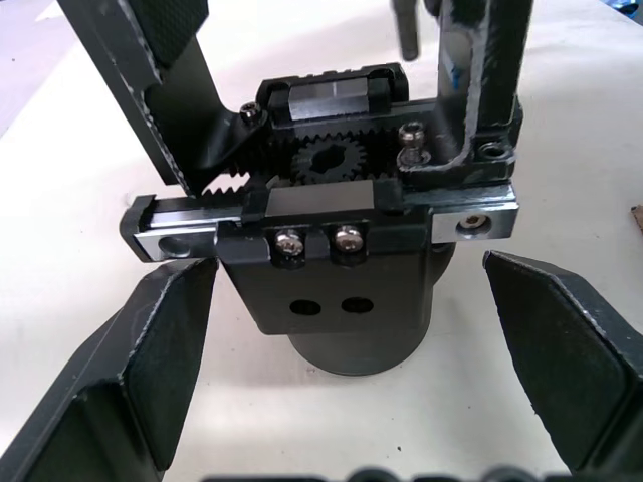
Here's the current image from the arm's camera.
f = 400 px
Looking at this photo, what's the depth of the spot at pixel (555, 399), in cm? Around 7.2 cm.
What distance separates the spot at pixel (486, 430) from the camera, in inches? 3.9 in, roughly.
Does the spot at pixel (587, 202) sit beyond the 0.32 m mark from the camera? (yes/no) No
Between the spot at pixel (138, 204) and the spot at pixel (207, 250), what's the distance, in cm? ~1.8 cm
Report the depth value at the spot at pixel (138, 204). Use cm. It's roughly 8.4 cm from the lens.
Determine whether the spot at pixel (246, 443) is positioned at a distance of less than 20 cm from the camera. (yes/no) Yes
